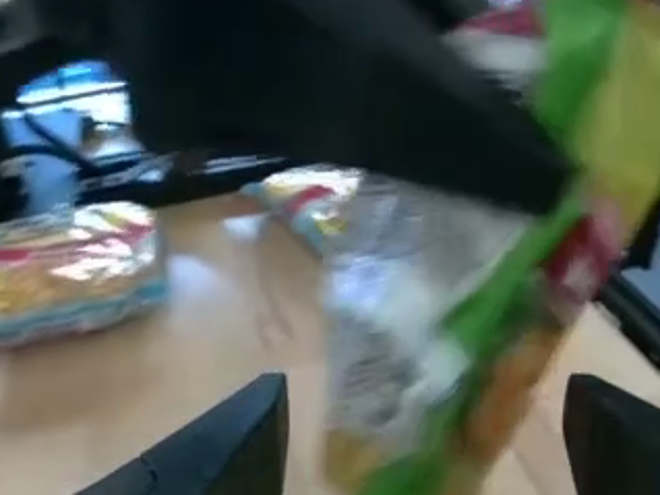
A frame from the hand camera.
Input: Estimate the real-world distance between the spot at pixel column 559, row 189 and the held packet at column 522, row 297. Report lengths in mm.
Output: Best guess: 18 millimeters.
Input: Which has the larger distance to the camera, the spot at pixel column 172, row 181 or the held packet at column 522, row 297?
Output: It would be the spot at pixel column 172, row 181.
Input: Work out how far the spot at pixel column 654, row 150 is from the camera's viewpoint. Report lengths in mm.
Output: It's roughly 104 millimeters from the lens.
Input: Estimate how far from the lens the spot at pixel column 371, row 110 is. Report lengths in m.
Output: It's about 0.108 meters away.
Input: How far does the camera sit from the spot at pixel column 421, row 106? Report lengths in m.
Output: Estimated at 0.105 meters.
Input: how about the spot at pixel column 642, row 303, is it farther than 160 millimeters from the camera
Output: Yes
